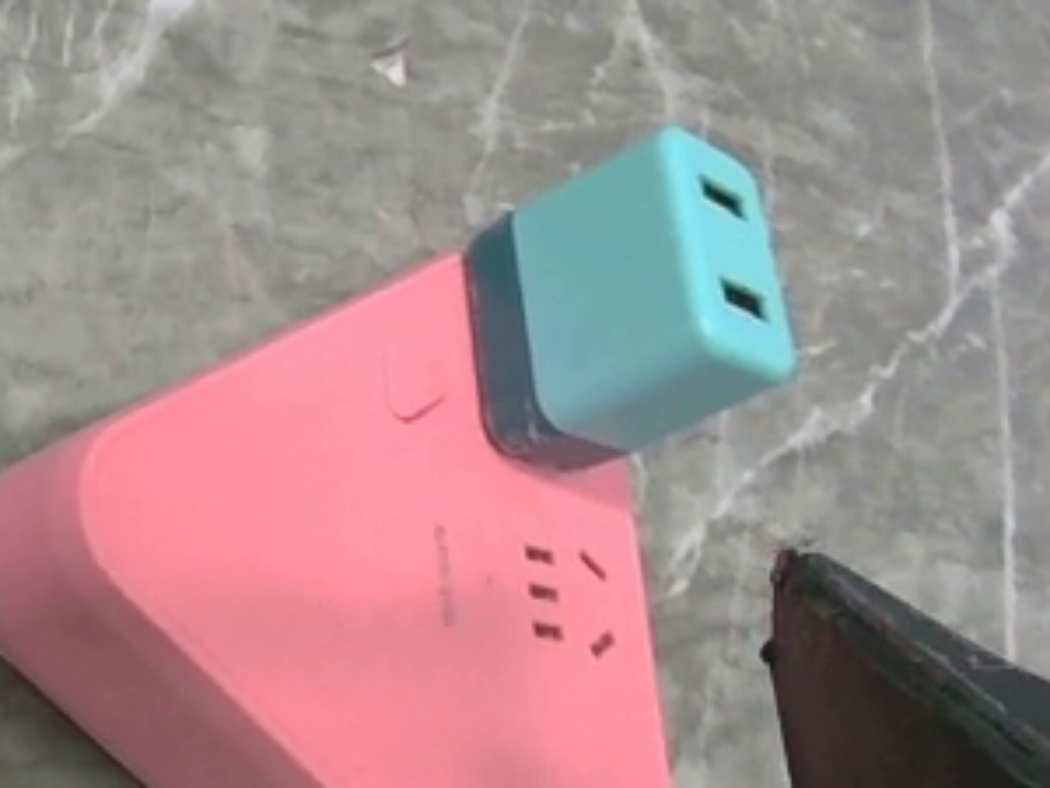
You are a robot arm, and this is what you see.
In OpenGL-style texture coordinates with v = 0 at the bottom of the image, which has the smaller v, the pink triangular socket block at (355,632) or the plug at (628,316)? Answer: The pink triangular socket block
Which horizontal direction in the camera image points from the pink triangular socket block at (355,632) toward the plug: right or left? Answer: Right
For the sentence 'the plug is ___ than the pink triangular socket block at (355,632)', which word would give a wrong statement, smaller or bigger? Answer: Bigger
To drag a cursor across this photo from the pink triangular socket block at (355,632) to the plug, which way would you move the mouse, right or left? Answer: Right
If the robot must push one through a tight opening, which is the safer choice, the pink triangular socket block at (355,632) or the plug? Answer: The plug
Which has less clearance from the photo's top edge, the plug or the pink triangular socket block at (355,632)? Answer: The plug
